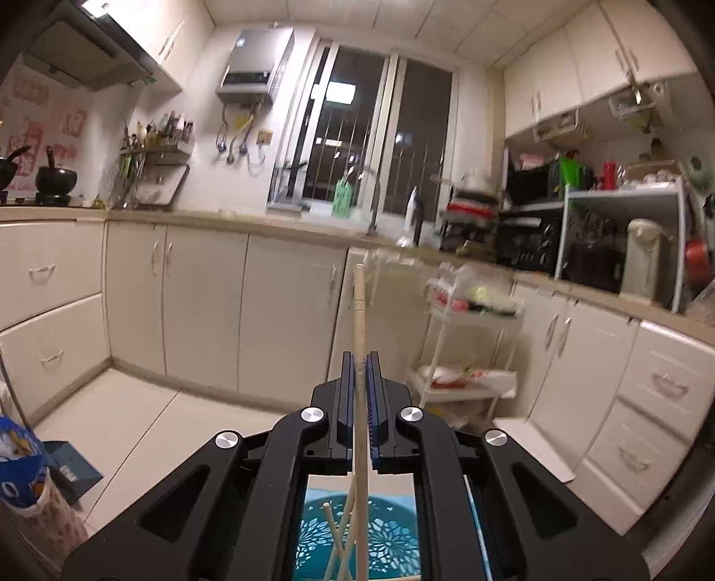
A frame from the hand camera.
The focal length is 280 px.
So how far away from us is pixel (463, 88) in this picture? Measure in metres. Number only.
1.488

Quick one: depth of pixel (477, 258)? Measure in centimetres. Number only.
109.1

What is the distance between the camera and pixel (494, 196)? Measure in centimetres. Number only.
132.3

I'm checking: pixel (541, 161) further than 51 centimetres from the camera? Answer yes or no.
Yes.

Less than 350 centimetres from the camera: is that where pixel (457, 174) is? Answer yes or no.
Yes.

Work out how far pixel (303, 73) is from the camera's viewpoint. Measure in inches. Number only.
54.6

